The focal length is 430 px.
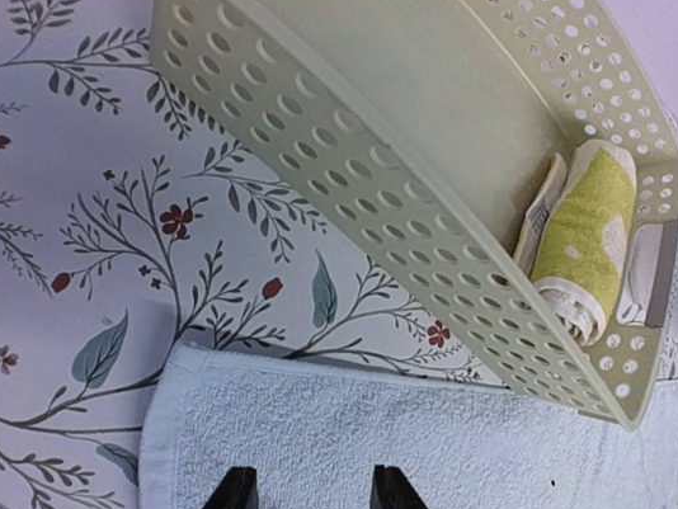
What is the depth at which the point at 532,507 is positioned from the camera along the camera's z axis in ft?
0.82

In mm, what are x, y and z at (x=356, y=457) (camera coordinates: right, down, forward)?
(9, 95, 188)

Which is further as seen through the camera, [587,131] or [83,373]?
[587,131]

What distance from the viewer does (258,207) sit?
0.18 metres

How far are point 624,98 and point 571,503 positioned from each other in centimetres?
30.6

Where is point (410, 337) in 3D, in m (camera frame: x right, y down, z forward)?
(0.035, 0.040, 0.208)

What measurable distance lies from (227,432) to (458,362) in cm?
12.6

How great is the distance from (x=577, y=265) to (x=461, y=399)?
3.73 inches

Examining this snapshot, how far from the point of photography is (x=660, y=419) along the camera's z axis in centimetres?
37.1

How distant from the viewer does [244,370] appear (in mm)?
167

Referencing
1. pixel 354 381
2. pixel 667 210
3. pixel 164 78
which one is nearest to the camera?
pixel 164 78

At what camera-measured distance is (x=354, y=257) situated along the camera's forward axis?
0.644ft

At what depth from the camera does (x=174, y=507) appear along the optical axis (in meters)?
0.15

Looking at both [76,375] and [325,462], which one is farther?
[325,462]

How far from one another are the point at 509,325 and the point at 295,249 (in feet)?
0.31

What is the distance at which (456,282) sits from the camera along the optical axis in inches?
6.46

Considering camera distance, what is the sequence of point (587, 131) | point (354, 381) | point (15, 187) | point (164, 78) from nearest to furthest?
point (15, 187), point (164, 78), point (354, 381), point (587, 131)

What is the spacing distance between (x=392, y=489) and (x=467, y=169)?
19.0 centimetres

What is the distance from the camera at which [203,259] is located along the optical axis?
0.538ft

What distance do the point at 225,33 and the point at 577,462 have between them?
1.170ft

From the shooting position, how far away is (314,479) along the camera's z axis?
0.581 feet

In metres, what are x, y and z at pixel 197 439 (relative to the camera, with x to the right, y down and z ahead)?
(-0.056, 0.074, 0.155)
